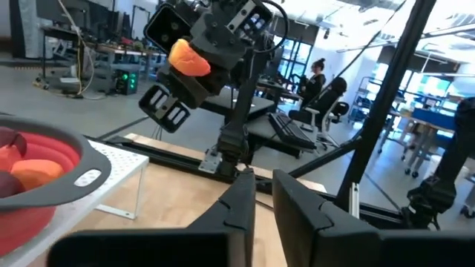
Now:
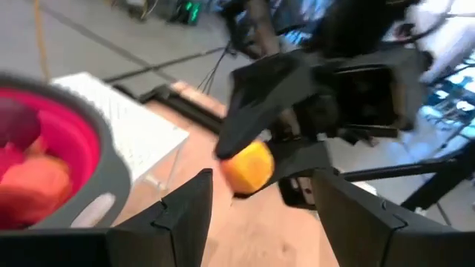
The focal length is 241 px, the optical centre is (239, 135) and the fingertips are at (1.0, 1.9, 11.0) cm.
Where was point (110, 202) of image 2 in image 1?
[97, 174]
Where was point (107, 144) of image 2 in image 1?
[87, 147]
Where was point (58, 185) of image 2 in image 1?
[56, 170]
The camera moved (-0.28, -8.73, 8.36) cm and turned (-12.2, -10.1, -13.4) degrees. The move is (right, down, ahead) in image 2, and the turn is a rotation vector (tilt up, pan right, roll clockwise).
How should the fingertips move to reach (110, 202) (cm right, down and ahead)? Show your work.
Match in image 1: (97, 174)
Lens distortion: small
With the camera's turn undone = (97, 174) rotated by (12.2, 10.1, 13.4) degrees = (150, 95)
Shift in y = 95 - 202 = -107 px
Pixels from centre = 95 - 135 = -40 px
Depth = (focal length · move down - pixels from centre · move ahead) / shift = (241 · (-8.73) - (-40) · 8.36) / (-107) = (-2103.93 - (-334.4)) / (-107) = -1769.53 / (-107) = 16.5 cm
Right of the camera = (x - centre x) · depth / focal length = (110 - 239) · 16.5 / 241 = -8.8 cm
Down from the camera = (y - centre y) · depth / focal length = (202 - 135) · 16.5 / 241 = 4.6 cm
Offset = (right, down, depth) - fingertips = (-8.8, 4.6, 16.5) - (1.0, 1.9, 11.0) = (-9.8, 2.7, 5.5) cm
Between the fingers? no
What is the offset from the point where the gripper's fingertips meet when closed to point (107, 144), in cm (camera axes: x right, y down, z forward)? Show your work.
Match in image 1: (87, 147)
Lens distortion: small
With the camera's turn undone = (87, 147) rotated by (12.2, 10.1, 13.4) degrees = (145, 68)
Shift in y = 68 - 144 = -76 px
Pixels from centre = 68 - 135 = -67 px
Depth = (focal length · move down - pixels from centre · move ahead) / shift = (241 · (-8.73) - (-67) · 8.36) / (-76) = (-2103.93 - (-560.12)) / (-76) = -1543.81 / (-76) = 20.3 cm
Right of the camera = (x - centre x) · depth / focal length = (107 - 239) · 20.3 / 241 = -11.1 cm
Down from the camera = (y - centre y) · depth / focal length = (144 - 135) · 20.3 / 241 = 0.8 cm
Offset = (right, down, depth) - fingertips = (-11.1, 0.8, 20.3) - (1.0, 1.9, 11.0) = (-12.1, -1.1, 9.3) cm
Between the fingers? no
